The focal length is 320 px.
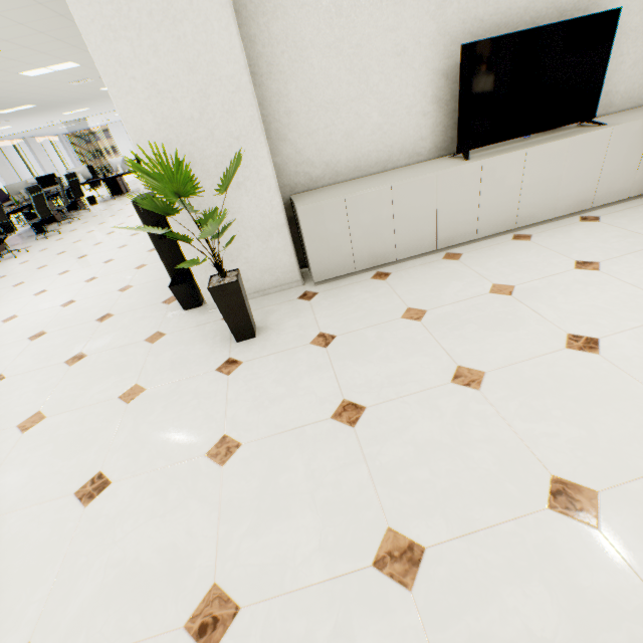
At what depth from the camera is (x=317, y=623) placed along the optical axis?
3.79ft

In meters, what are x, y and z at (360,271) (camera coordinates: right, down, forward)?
(0.40, -0.51, 3.29)

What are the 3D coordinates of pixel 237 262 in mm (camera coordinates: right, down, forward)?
(-805, -564, 3086)

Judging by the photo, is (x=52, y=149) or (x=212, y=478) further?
(x=52, y=149)

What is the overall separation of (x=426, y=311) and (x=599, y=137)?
2.46m

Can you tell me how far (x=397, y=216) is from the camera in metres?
3.03

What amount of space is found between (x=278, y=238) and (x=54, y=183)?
1241 centimetres

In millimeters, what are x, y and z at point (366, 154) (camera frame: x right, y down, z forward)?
(441, -1651, 3174)

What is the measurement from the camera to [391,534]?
4.39ft

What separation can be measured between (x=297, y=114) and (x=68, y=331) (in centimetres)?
330

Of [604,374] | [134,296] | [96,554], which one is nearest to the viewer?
[96,554]

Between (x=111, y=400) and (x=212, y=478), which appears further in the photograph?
(x=111, y=400)

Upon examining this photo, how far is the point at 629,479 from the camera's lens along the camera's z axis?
133cm

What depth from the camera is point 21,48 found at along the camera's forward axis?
4820 millimetres

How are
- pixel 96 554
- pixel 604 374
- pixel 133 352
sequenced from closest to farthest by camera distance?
pixel 96 554 < pixel 604 374 < pixel 133 352

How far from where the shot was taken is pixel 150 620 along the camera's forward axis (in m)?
1.26

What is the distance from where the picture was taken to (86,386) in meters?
2.62

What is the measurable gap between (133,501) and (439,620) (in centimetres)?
152

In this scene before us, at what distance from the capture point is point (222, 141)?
8.35 ft

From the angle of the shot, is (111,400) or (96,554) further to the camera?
(111,400)

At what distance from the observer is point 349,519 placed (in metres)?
1.42

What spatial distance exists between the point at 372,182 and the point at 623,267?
7.05 feet

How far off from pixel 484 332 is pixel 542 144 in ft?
6.75
